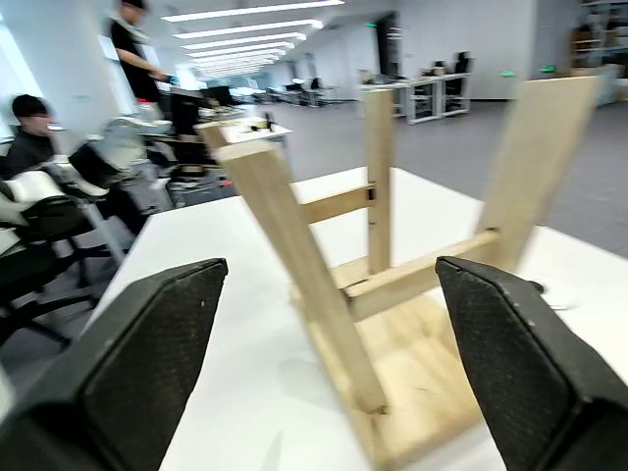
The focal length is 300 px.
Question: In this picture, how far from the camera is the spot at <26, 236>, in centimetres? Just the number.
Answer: 38

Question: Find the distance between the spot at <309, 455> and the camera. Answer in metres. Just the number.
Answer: 0.23

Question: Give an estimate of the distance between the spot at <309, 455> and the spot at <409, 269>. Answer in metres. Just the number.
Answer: 0.17

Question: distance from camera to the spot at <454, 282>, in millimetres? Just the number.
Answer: 89

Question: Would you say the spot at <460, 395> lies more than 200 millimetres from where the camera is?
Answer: yes

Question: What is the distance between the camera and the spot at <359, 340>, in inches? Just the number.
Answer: 8

